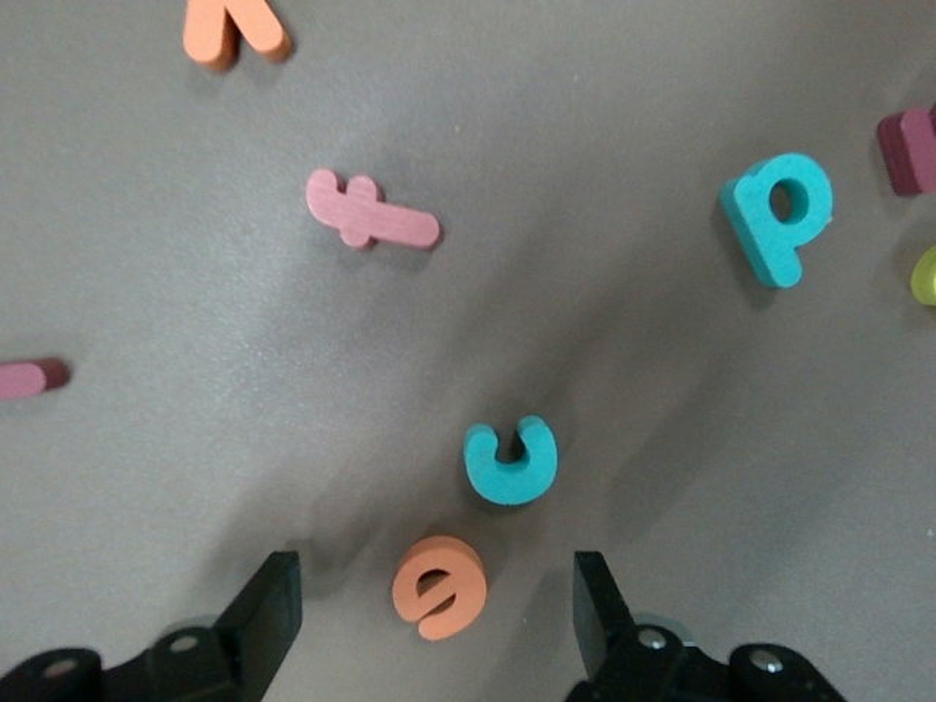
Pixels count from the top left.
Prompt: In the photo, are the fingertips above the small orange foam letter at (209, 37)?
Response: no

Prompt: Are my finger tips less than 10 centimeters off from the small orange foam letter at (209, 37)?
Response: no

